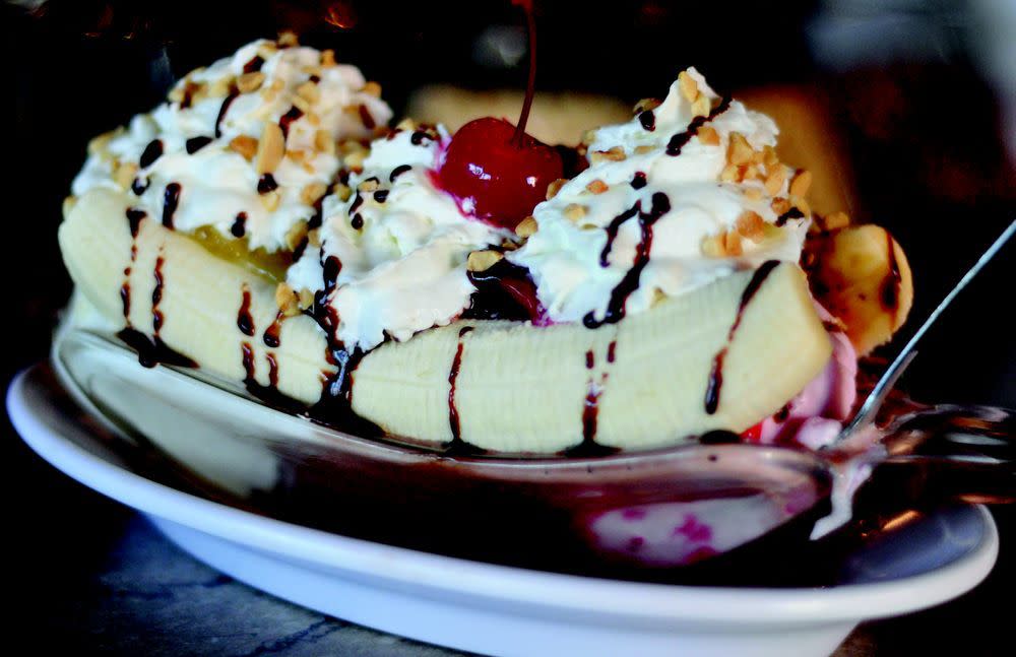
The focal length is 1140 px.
[request] How long is the white plate rim in actual size, in centimetres? Tell me briefly.
[reply] Estimated 17.2 cm.
[request] From end to end, how long is the banana split, in centimetres? Tell me briefly.
[reply] Best guess, 17.7 cm.
[request] Give the depth of the banana split relative to the camera. Answer in centimetres. Tell me briefly.
[reply] Around 23.1 cm.
